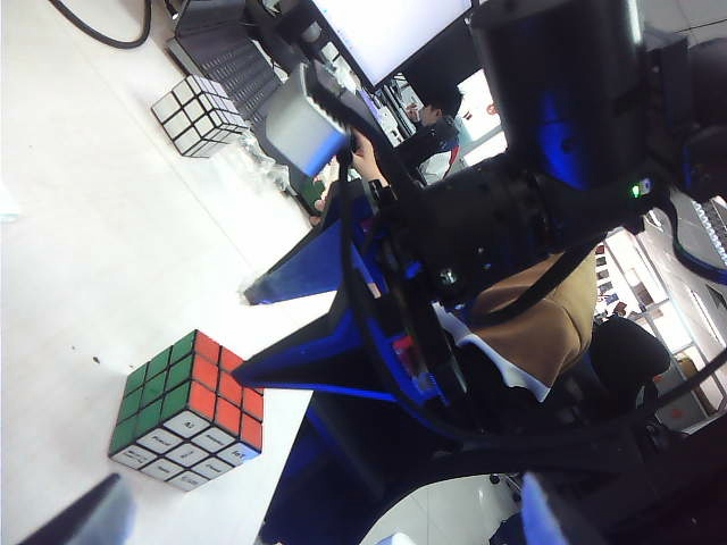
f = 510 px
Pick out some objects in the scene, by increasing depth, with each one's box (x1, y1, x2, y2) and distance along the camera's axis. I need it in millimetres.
1. rubik's cube: [109, 330, 264, 491]; 264 mm
2. rubik's cube: [151, 76, 248, 157]; 510 mm
3. computer monitor: [308, 0, 473, 90]; 1267 mm

